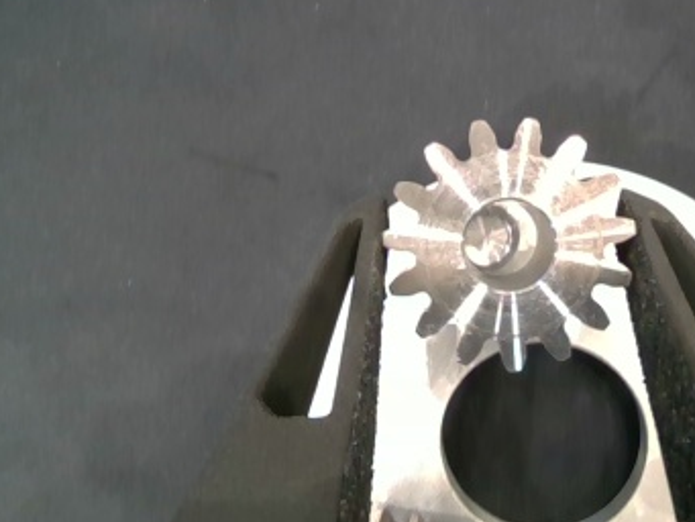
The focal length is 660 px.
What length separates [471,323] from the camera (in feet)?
0.351

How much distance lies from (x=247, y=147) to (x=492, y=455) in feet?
0.336

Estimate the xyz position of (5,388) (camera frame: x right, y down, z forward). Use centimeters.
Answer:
(-9.4, 3.5, 19.8)

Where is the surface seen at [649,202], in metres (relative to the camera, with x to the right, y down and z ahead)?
(0.050, -0.010, 0.104)

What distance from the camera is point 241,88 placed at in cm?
17.8

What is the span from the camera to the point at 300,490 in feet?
0.230

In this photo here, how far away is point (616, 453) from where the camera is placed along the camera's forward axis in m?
0.162

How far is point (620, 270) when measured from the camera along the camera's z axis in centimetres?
10.2

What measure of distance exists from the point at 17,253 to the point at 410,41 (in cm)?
12.2

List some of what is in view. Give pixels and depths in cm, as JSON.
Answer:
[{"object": "silvery planetary gear", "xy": [506, 264], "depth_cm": 10.5}]

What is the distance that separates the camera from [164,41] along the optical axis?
0.594ft

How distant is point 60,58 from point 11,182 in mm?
36

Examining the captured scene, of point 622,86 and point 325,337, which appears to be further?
point 622,86

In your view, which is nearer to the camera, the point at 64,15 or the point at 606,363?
the point at 606,363

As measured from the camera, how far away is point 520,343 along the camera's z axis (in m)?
0.106

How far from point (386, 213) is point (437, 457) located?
3.10 inches

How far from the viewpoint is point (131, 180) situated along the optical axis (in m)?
0.186

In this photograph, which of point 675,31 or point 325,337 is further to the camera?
point 675,31
